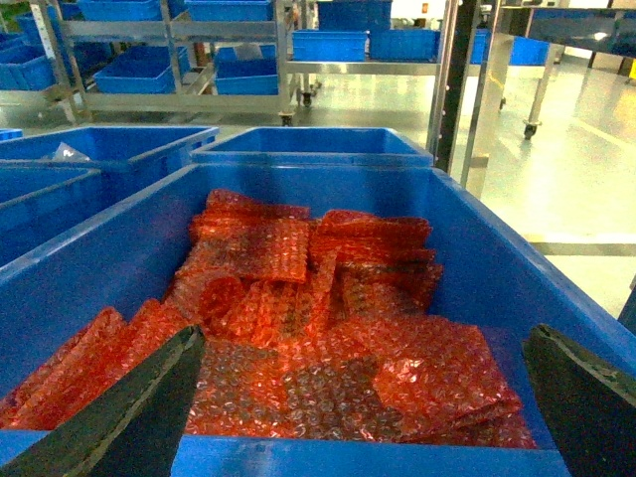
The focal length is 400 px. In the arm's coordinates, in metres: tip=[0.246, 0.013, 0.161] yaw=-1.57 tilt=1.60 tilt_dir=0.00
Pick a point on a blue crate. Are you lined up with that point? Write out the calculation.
Blue crate: at (478, 248)
Going straight down, the gripper lands at: (352, 460)
Error right in the picture ≈ 0.124 m
Error up in the picture ≈ 0.231 m
Picture right, in the arm's axes = (cos(yaw), sin(yaw)) = (cos(-1.57), sin(-1.57)) = (0.001, -1.000)
Picture up, in the arm's axes = (-sin(yaw), cos(yaw)) = (1.000, 0.001)
Move = error right × picture right + error up × picture up = 0.124 × (0.001, -1.000) + 0.231 × (1.000, 0.001) = (0.231, -0.124) m
Goal = tip + move = (0.246, 0.013) + (0.231, -0.124) = (0.477, -0.111) m
Distance to move = √(0.231² + (-0.124)²) = 0.262 m
Lined up (within 0.02 m)? 0.262 ≥ 0.02, so no
